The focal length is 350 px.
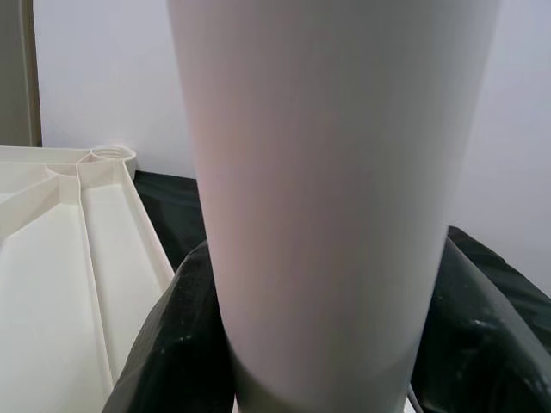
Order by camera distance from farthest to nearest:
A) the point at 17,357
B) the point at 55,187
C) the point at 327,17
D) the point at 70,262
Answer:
the point at 55,187 > the point at 70,262 > the point at 17,357 > the point at 327,17

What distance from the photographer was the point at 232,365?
0.202 feet

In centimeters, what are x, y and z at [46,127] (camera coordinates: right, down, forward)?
(-29.6, -9.7, 44.6)

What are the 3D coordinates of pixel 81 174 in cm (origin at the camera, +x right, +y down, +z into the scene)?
(-25.4, -3.8, 45.0)

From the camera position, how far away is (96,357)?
0.662ft

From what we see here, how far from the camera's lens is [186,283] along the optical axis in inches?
2.49

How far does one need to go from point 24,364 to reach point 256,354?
196 mm

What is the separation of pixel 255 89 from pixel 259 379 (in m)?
0.046

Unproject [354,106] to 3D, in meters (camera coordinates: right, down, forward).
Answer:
(0.010, -0.013, 0.047)

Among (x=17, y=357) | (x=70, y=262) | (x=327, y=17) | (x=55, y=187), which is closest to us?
(x=327, y=17)

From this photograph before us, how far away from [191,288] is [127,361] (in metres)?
0.015

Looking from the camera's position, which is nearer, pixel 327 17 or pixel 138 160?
pixel 327 17

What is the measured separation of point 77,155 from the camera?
0.457 m

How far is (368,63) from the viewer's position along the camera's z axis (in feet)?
0.148

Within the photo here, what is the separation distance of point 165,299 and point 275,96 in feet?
0.129

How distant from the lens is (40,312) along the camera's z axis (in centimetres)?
22.0

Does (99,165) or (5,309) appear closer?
(5,309)

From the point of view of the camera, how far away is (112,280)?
271mm

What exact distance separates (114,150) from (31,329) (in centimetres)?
29.9

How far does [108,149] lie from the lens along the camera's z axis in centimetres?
45.8

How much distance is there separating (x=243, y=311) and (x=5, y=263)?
0.294 metres

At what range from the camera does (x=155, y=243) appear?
0.329 m

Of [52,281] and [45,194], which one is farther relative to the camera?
[45,194]
